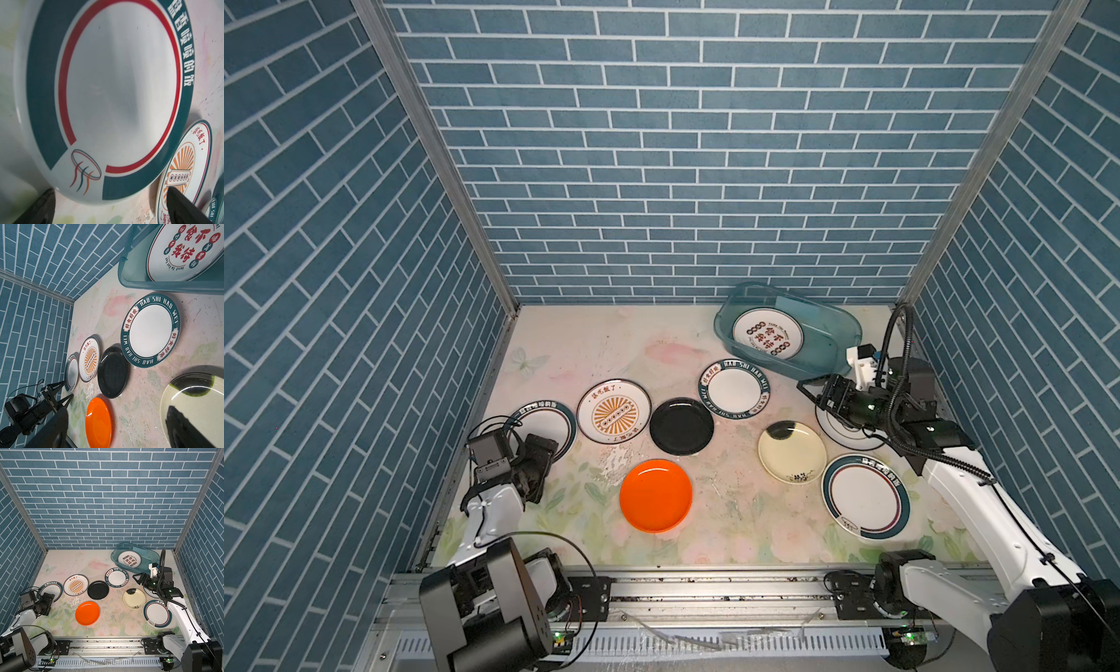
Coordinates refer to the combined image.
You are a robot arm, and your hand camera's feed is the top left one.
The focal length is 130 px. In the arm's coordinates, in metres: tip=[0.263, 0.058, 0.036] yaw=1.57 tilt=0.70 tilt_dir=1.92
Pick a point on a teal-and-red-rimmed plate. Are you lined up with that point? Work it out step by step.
Teal-and-red-rimmed plate: at (121, 86)
Going straight down, the gripper lands at: (93, 177)
Error right in the image ≈ 0.033 m
Error up in the image ≈ 0.069 m
Image right, in the arm's axes = (cos(yaw), sin(yaw)) = (cos(1.57), sin(1.57)) = (0.001, 1.000)
Image up, in the arm's axes = (-sin(yaw), cos(yaw)) = (-1.000, 0.001)
Move = error right · image right + error up · image up = 0.033 · (0.001, 1.000) + 0.069 · (-1.000, 0.001) = (-0.069, 0.033) m
New position = tip + move = (0.263, 0.058) + (-0.069, 0.033) = (0.194, 0.091) m
Distance to move = √((-0.069)² + 0.033²) = 0.076 m
Lined up (within 0.02 m)? 0.076 ≥ 0.02, so no
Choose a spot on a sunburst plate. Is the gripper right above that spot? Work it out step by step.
Sunburst plate: at (186, 158)
Going straight down, the gripper lands at: (93, 177)
Error right in the image ≈ 0.184 m
Error up in the image ≈ -0.048 m (measured in the arm's xy plane; from this camera angle, the point appears above the landing spot)
Image right, in the arm's axes = (cos(yaw), sin(yaw)) = (cos(1.57), sin(1.57)) = (0.001, 1.000)
Image up, in the arm's axes = (-sin(yaw), cos(yaw)) = (-1.000, 0.001)
Move = error right · image right + error up · image up = 0.184 · (0.001, 1.000) + (-0.048) · (-1.000, 0.001) = (0.048, 0.184) m
New position = tip + move = (0.263, 0.058) + (0.048, 0.184) = (0.311, 0.242) m
Distance to move = √(0.048² + 0.184²) = 0.190 m
Lined up (within 0.02 m)? 0.190 ≥ 0.02, so no
